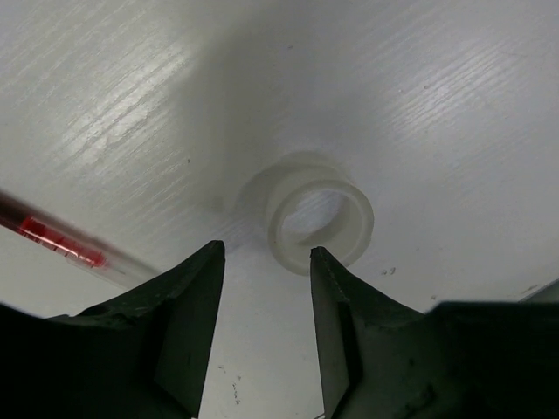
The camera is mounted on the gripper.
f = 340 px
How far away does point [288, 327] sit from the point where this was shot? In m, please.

0.205 metres

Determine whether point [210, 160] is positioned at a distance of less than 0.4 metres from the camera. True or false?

True

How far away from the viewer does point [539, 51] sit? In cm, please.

15.4 centimetres

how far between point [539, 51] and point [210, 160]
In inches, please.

6.2 inches

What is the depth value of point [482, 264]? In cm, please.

20.6 centimetres

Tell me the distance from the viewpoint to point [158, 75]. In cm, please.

13.6 centimetres

